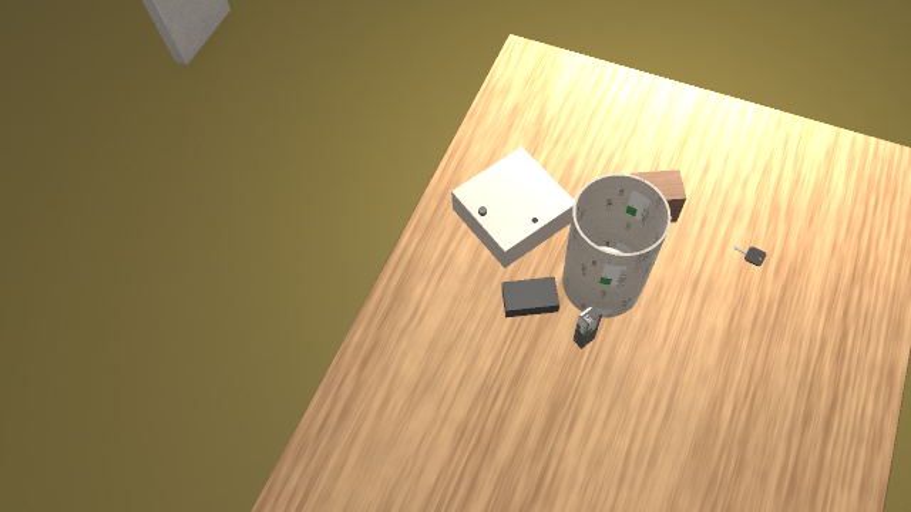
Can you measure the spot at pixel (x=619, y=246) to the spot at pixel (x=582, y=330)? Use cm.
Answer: 16.1 cm
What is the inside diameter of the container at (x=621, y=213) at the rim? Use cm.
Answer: 10.9 cm
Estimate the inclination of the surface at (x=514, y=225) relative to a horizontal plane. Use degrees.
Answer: 0 deg
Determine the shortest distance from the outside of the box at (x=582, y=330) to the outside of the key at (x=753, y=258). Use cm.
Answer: 24.9 cm
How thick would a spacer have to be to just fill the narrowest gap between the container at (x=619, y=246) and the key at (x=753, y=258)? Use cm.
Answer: 14.3 cm
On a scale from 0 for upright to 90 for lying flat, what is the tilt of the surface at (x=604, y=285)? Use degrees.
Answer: 1 deg
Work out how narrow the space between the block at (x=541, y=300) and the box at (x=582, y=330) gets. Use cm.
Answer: 4.3 cm
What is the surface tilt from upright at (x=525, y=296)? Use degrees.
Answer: 90 deg
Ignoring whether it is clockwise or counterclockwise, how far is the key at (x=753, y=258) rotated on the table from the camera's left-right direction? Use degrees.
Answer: 32 deg
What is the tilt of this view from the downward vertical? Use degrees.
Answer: 28 deg
